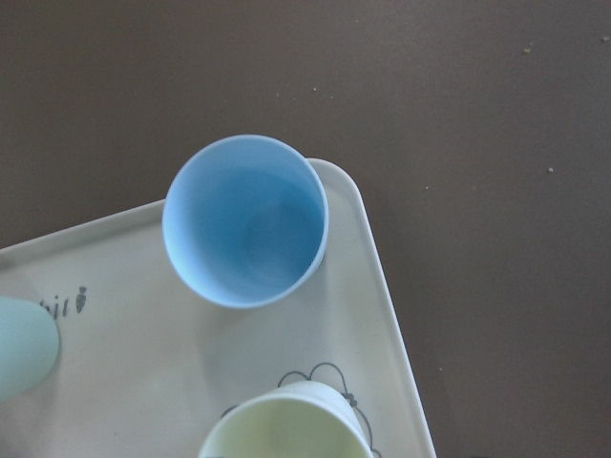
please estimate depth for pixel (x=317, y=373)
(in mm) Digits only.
263

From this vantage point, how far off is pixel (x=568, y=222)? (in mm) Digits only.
256

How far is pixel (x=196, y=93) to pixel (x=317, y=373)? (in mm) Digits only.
201

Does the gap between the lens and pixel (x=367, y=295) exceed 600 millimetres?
no

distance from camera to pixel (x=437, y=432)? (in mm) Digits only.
249

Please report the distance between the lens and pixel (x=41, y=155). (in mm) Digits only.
315

